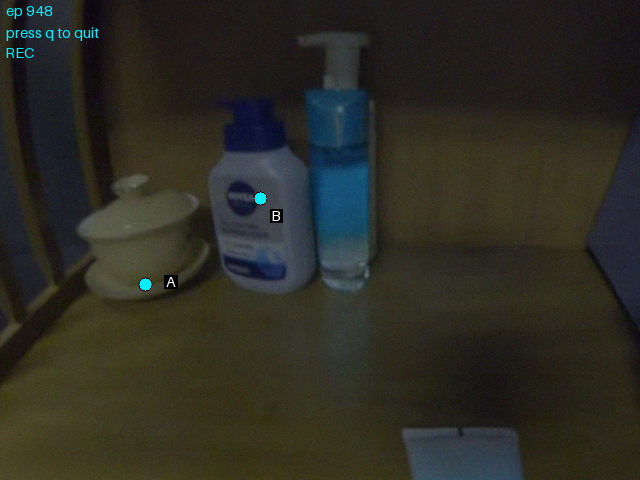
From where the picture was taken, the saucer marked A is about 352 millimeters away.
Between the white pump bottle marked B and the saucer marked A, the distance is 106 millimeters.
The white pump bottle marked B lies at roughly 323 millimeters from the camera.
